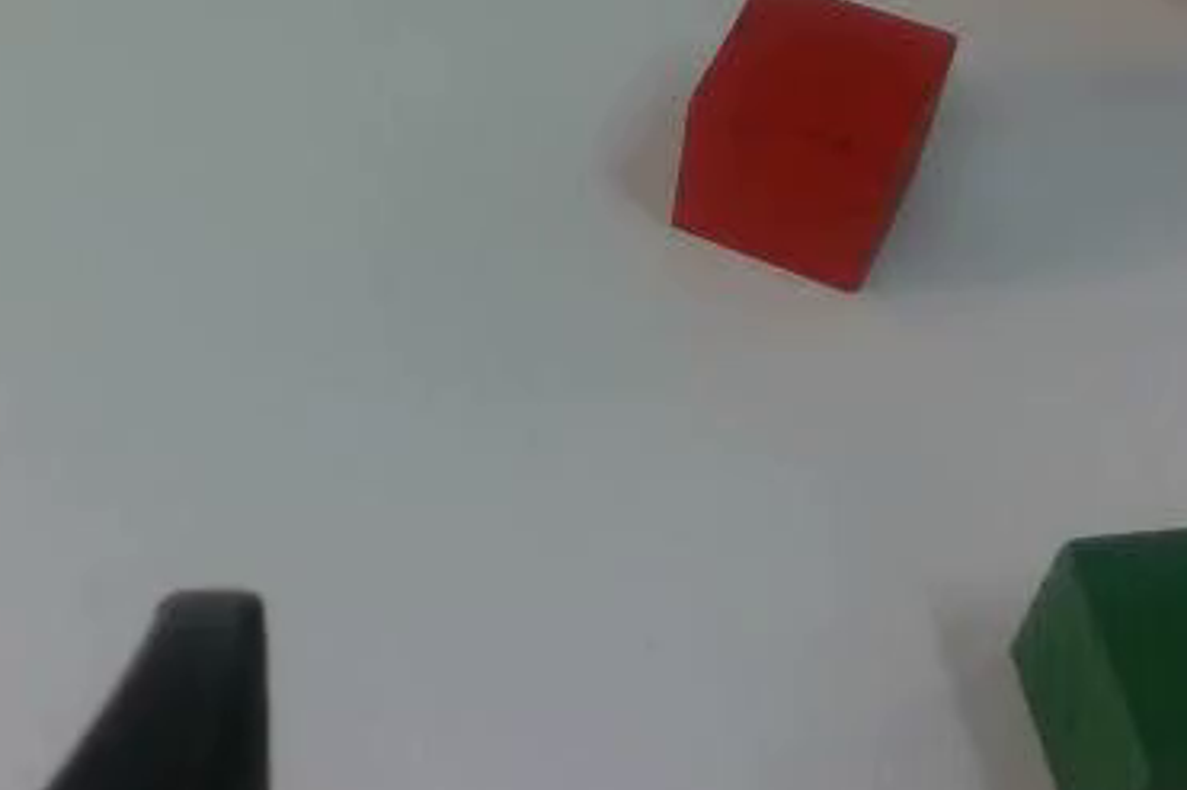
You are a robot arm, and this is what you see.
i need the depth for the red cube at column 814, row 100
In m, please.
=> 0.462m
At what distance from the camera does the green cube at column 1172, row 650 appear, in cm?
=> 37.2cm
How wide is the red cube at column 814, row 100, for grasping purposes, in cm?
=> 5.1cm
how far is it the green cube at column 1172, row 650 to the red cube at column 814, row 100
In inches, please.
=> 5.8in
